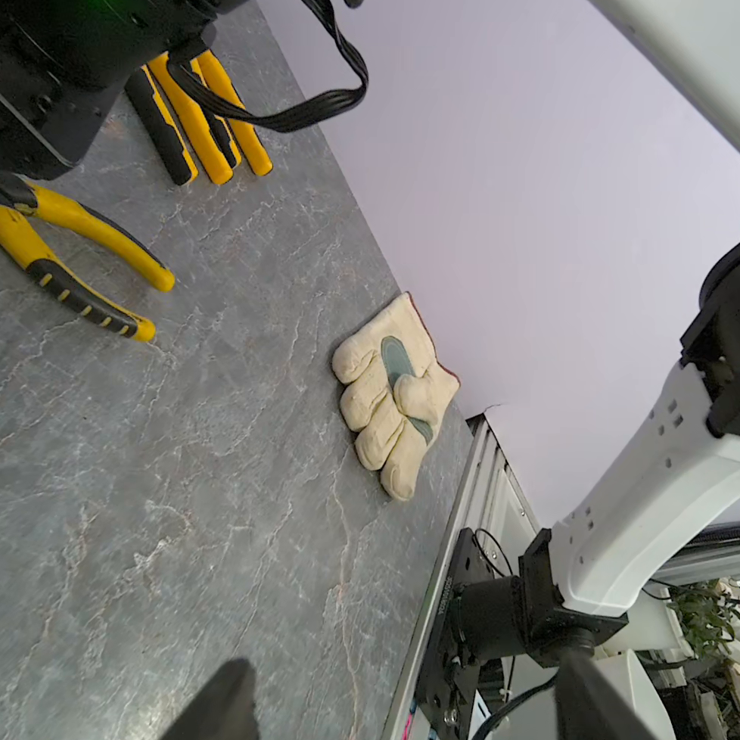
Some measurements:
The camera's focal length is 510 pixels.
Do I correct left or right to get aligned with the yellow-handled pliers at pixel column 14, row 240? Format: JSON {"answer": "left"}
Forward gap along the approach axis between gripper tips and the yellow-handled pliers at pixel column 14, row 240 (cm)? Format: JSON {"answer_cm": 17.6}
